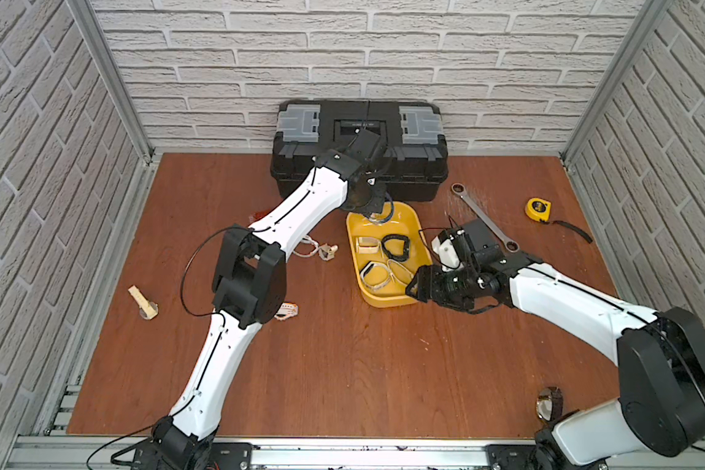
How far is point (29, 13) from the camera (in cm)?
78.9
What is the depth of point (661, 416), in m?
0.439
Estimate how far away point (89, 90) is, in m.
0.997
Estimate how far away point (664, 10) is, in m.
0.918
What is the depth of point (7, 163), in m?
0.737
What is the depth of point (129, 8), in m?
0.955
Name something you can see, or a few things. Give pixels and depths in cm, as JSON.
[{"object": "dark watch near base", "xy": [550, 403], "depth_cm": 77.7}]
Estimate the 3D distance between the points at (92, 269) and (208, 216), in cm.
28.1
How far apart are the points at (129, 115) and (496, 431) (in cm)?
108.9
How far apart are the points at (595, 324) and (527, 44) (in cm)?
72.9
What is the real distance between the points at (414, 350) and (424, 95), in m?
0.620
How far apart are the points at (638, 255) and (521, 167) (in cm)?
35.1
